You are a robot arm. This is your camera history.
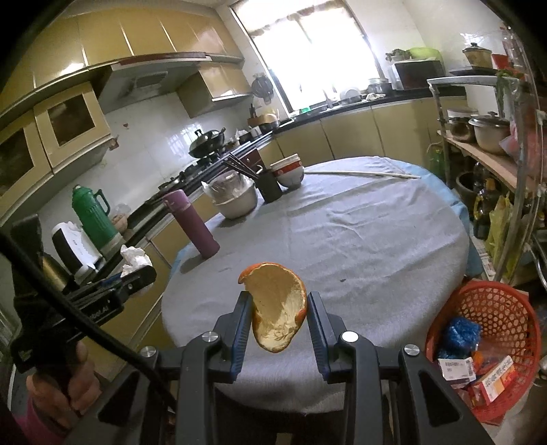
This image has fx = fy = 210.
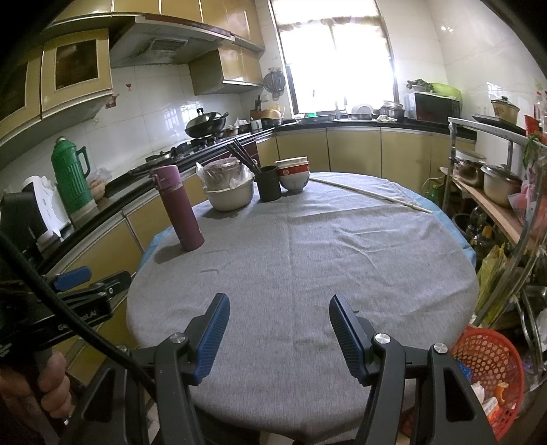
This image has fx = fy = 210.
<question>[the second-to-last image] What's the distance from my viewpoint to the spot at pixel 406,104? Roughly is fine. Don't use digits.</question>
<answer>Forty-three inches.</answer>
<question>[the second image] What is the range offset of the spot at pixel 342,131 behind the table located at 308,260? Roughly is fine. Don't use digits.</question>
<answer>Thirty-nine inches.</answer>
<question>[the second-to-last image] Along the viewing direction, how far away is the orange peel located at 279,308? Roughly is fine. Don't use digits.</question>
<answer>Five inches.</answer>
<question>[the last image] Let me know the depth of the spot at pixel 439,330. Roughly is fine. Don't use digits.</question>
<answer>Eight inches.</answer>
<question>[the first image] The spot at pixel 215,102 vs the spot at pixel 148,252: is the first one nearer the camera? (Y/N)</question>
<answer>N.</answer>
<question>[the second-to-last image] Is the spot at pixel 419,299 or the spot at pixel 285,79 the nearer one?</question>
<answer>The spot at pixel 419,299.</answer>
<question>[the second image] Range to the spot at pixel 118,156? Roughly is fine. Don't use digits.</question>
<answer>Thirty-six inches.</answer>
